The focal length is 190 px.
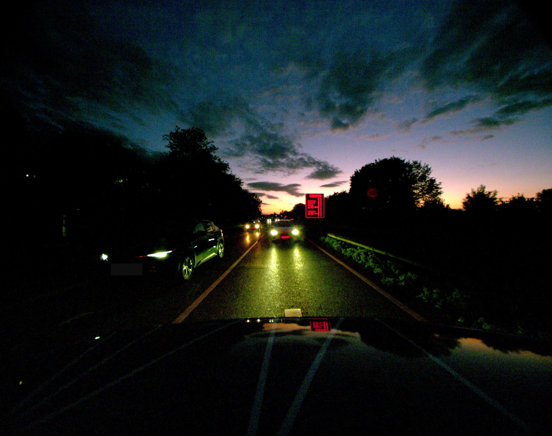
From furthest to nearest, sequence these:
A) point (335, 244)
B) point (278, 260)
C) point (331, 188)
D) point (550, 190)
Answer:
point (550, 190)
point (331, 188)
point (335, 244)
point (278, 260)

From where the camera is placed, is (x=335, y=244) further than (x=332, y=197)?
No

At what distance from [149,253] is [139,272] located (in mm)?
611

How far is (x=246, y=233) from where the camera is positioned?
2322 cm

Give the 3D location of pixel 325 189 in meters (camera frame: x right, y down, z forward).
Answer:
(6.50, -4.03, 25.83)

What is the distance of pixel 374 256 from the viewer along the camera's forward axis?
6.12 meters

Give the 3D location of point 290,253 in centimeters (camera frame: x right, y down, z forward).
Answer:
(64, 159, 920)

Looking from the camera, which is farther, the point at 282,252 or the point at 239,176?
the point at 239,176

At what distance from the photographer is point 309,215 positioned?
2622cm

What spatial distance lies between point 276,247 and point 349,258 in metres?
4.82

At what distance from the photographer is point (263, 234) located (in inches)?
785

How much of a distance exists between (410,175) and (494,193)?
37.8 ft

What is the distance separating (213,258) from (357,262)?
4.95 metres

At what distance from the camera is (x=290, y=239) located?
1253cm

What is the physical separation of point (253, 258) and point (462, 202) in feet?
121

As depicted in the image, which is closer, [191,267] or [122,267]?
[122,267]

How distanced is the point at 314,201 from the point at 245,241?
14.2 meters

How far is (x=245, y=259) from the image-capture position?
817 centimetres

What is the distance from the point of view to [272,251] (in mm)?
9791

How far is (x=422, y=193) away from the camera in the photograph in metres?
27.1

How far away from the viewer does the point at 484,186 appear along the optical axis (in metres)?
27.8

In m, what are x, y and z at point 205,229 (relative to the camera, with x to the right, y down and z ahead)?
(-2.56, 0.33, 6.92)

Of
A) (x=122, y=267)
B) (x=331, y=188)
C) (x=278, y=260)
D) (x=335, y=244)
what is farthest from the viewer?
(x=331, y=188)
